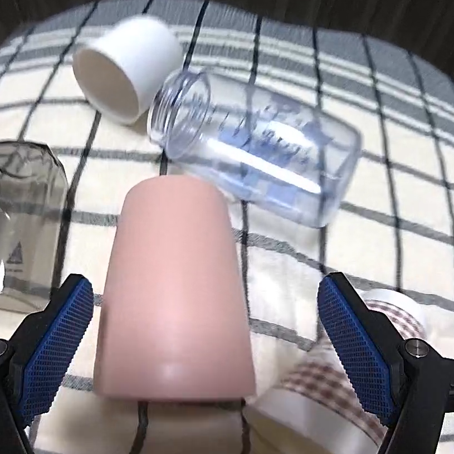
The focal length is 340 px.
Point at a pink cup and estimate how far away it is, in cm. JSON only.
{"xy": [175, 294], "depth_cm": 12.9}
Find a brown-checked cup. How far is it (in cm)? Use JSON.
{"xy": [340, 384], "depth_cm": 12.0}
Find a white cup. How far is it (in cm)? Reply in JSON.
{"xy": [125, 72], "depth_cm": 20.8}
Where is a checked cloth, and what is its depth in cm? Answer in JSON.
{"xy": [423, 250], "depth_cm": 21.5}
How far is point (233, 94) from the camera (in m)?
0.191
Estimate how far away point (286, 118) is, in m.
0.180
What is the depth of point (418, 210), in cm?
23.2
